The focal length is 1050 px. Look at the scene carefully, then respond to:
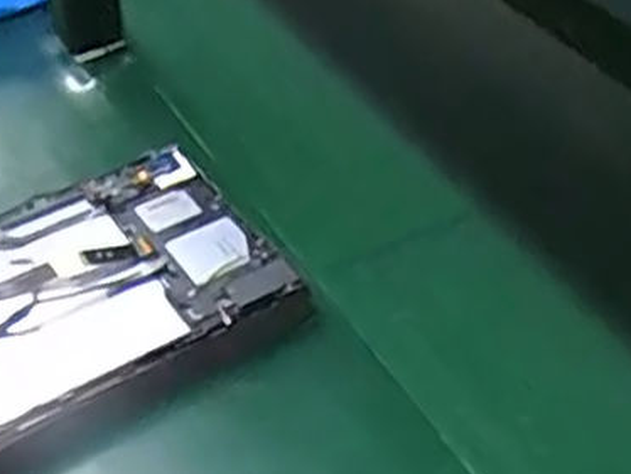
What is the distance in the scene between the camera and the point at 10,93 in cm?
76.2

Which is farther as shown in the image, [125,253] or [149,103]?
[149,103]

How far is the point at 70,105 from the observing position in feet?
2.48

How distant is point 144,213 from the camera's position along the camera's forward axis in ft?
1.97

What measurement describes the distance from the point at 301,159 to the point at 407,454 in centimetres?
58.4

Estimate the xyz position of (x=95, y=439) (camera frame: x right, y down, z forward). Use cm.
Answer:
(-10.6, 9.8, 50.8)

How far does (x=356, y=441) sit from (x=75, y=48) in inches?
16.29

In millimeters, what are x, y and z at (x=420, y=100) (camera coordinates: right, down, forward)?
(108, -141, 1085)

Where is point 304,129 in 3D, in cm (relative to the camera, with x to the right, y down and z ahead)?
(-1.1, -10.8, 105.3)

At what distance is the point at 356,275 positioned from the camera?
1.981ft

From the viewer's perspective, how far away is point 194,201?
61.6 cm

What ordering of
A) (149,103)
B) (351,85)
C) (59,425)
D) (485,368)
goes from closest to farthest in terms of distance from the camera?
(59,425)
(485,368)
(149,103)
(351,85)

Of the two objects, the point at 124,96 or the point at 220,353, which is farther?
the point at 124,96

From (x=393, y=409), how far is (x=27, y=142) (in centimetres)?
34.0

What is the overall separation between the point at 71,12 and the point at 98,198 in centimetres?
22.8

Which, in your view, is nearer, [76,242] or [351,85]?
[76,242]

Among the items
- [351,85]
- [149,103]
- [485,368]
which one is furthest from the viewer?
[351,85]

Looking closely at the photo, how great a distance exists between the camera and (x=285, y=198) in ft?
3.54

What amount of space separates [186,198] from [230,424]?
0.15m

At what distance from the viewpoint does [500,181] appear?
3.748 ft

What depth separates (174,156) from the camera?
635mm

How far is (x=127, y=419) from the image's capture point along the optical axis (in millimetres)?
515

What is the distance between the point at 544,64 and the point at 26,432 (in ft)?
2.53
